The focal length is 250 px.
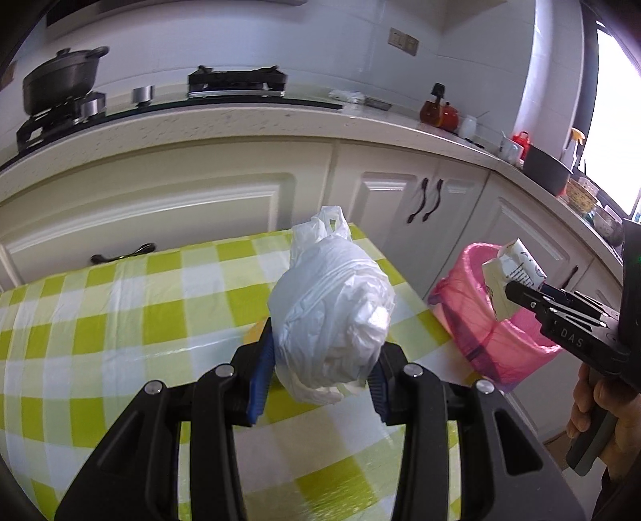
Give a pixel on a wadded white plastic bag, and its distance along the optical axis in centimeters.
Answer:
[333, 317], 9.4 centimeters

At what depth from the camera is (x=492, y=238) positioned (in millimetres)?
679

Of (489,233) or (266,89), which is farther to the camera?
(489,233)

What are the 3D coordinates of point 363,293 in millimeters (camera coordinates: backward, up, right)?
(-94, -11, 17)

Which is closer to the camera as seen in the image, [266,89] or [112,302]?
[112,302]

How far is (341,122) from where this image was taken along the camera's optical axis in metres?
0.32

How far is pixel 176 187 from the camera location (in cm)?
30.3

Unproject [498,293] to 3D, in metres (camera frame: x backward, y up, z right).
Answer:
(-0.193, -0.029, 0.174)

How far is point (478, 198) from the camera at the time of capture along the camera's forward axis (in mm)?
694

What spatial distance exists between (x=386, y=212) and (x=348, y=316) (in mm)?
492

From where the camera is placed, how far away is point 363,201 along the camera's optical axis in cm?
49.2

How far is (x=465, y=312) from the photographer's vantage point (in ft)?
0.94

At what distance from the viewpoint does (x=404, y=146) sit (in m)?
0.40

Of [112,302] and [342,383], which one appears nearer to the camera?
[342,383]

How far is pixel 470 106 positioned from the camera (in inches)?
30.12

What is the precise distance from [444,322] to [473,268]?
14.6cm

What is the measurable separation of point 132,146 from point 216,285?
0.702ft

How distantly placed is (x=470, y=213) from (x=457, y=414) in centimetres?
84.6
